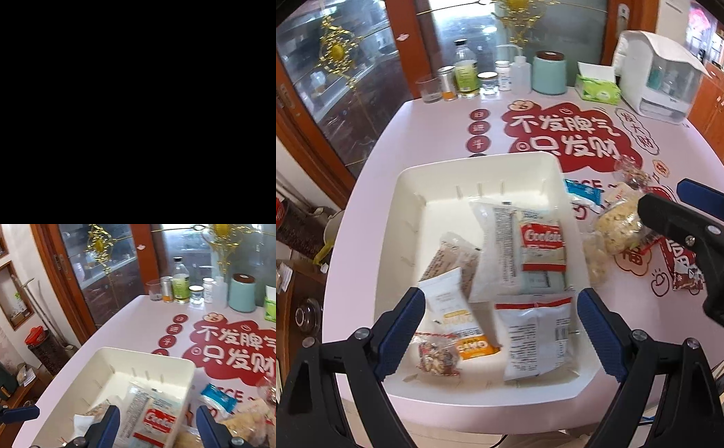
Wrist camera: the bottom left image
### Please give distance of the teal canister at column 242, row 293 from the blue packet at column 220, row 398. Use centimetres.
42 cm.

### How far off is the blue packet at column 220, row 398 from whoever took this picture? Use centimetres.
29 cm.

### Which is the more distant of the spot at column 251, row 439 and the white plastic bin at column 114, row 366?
The white plastic bin at column 114, row 366.

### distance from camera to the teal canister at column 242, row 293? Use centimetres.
50 cm.

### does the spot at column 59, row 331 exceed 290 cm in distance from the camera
No.

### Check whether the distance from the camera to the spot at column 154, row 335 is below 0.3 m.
No.

